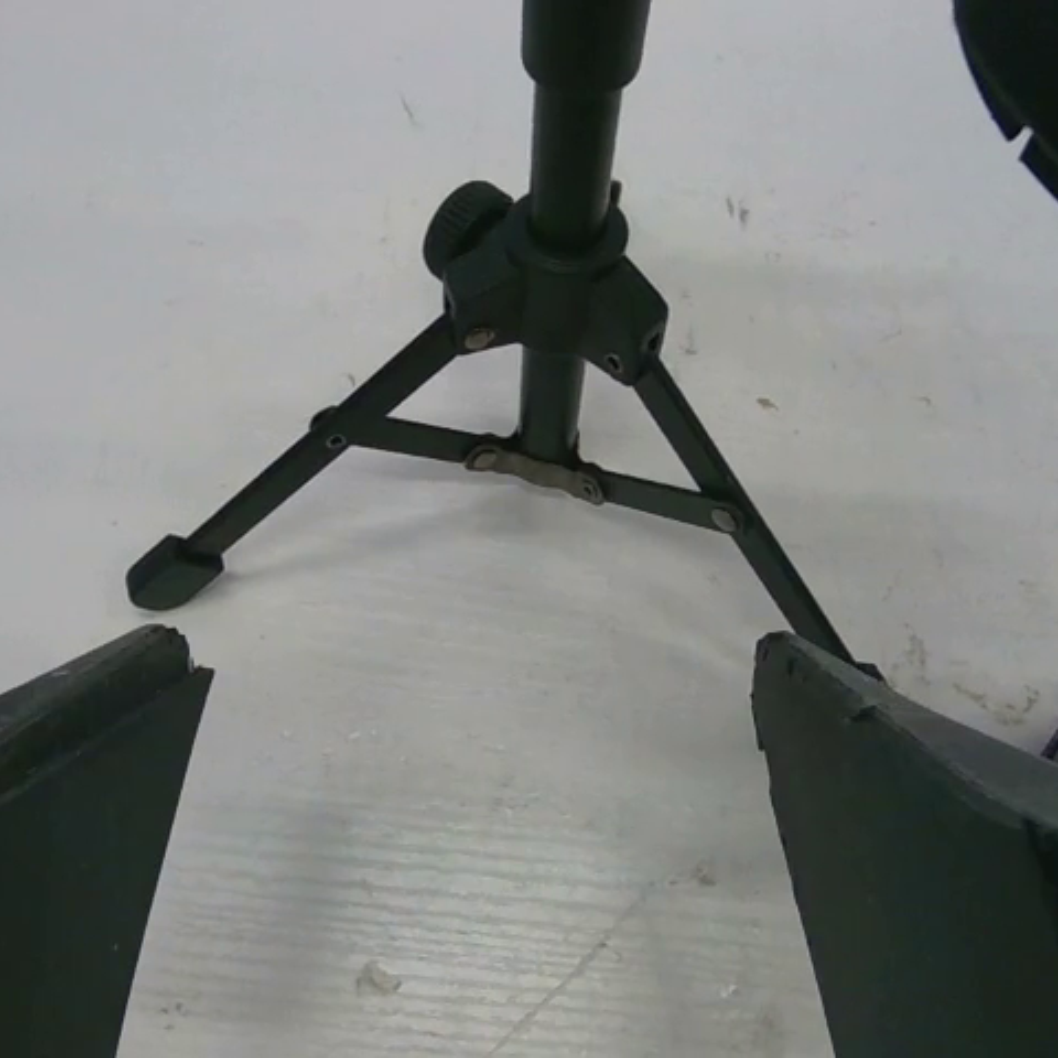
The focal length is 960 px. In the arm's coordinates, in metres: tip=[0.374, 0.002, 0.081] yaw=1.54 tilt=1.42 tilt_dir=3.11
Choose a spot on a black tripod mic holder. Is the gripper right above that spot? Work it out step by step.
Black tripod mic holder: pixel (549, 292)
Where the gripper would land: (473, 787)
Offset right in the image ≈ 0.014 m
Offset up in the image ≈ 0.069 m
Image right, in the arm's axes = (cos(yaw), sin(yaw)) = (cos(1.54), sin(1.54)) = (0.031, 1.000)
Image up, in the arm's axes = (-sin(yaw), cos(yaw)) = (-1.000, 0.031)
Move = offset right * image right + offset up * image up = 0.014 * (0.031, 1.000) + 0.069 * (-1.000, 0.031) = (-0.069, 0.016) m
Goal = tip + move = (0.374, 0.002) + (-0.069, 0.016) = (0.305, 0.018) m
Length of the move = sqrt((-0.069)^2 + 0.016^2) = 0.071 m
Lined up (within 0.02 m)? 0.071 >= 0.02, so no
